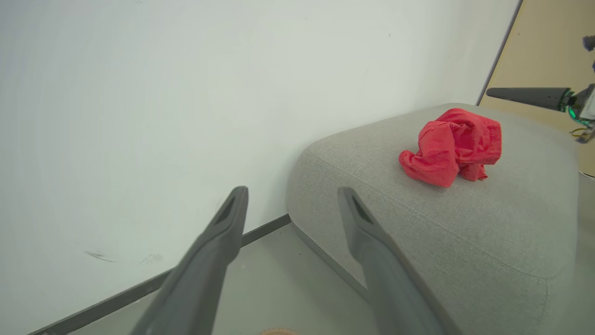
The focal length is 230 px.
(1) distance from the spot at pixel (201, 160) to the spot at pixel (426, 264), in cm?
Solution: About 44.9cm apart.
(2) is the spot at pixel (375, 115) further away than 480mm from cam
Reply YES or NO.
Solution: YES
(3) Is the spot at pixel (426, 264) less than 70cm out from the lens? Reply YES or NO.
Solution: YES
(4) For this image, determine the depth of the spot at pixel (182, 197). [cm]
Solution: Depth: 47.6cm.
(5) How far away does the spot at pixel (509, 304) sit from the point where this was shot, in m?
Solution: 0.289m from the camera.
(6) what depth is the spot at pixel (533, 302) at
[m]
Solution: Depth: 0.278m.
